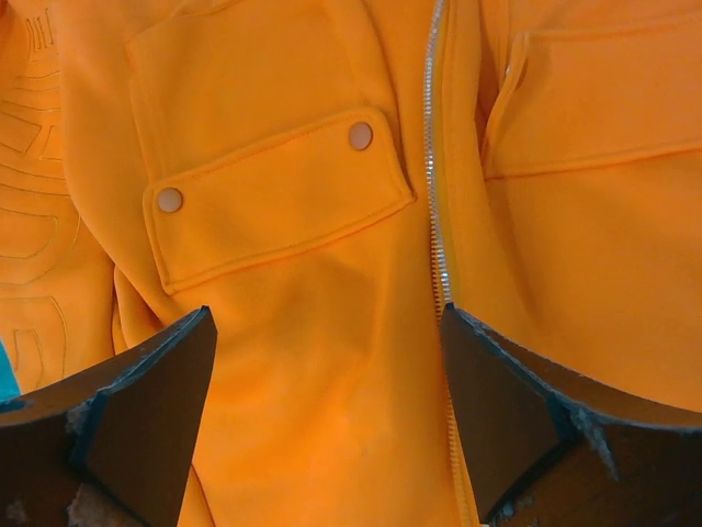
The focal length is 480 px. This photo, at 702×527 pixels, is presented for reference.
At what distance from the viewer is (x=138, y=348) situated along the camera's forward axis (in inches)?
4.24

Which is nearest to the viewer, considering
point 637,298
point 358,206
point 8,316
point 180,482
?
point 180,482

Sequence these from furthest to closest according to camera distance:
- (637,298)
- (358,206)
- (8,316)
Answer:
(8,316)
(358,206)
(637,298)

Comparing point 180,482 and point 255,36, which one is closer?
point 180,482

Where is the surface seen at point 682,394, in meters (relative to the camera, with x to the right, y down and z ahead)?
(0.147, 0.058, 0.214)

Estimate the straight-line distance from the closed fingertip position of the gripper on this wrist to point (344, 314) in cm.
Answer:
10.0

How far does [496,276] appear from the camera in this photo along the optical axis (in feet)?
0.734

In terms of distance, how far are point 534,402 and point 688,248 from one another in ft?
0.614

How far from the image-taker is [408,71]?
26.6cm

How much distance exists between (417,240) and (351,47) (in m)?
0.125

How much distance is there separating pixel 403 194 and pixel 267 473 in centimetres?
16.4

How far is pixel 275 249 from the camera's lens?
0.888ft

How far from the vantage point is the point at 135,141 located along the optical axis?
307mm

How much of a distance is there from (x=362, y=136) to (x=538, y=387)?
204mm

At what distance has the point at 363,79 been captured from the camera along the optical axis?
274 millimetres

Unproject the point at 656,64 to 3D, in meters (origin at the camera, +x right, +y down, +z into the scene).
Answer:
(0.149, -0.097, 0.236)

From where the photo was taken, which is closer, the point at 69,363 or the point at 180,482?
the point at 180,482

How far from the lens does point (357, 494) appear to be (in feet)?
0.762

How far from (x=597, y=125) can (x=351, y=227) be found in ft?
0.434

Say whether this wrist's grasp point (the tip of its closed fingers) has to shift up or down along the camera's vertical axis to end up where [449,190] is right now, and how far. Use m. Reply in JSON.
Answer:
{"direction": "up", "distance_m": 0.052}

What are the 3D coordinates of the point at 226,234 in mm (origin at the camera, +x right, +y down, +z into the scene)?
(-74, -17, 280)

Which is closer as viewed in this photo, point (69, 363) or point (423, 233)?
point (423, 233)

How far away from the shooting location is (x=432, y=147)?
0.748 ft

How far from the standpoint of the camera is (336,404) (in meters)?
0.244

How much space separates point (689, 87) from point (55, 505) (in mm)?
288

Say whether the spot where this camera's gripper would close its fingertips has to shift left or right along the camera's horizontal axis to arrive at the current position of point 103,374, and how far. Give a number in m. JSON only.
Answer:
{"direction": "left", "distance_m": 0.041}

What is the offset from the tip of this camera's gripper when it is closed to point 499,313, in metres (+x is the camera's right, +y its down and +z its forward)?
(0.075, 0.006, 0.070)
